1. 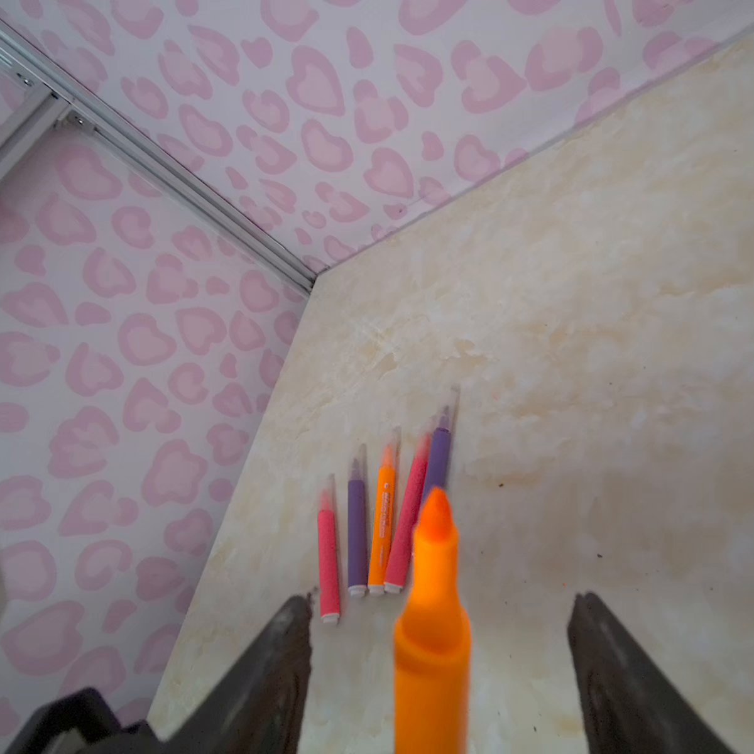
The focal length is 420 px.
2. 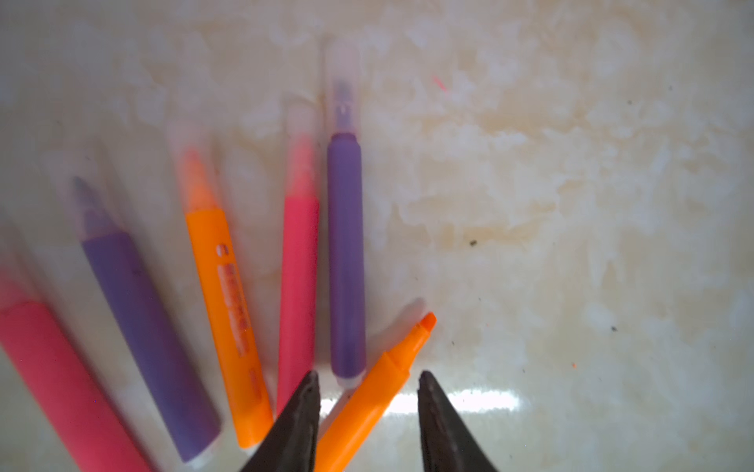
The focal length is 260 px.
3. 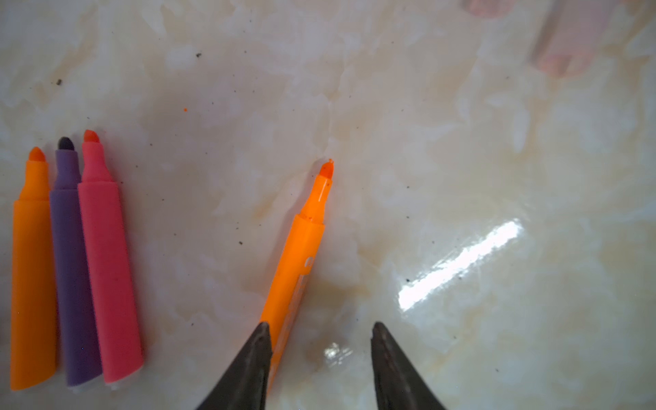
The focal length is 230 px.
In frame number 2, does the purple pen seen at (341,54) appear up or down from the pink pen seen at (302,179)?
up

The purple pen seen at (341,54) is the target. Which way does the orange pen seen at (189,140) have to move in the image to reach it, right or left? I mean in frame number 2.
right

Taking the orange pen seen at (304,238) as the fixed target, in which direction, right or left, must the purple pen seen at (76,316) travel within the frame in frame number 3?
right

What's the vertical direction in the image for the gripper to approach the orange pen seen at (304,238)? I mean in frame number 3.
up

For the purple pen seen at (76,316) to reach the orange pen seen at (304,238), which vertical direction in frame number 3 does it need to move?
up

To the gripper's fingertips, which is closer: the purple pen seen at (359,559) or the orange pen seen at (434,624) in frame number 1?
orange pen

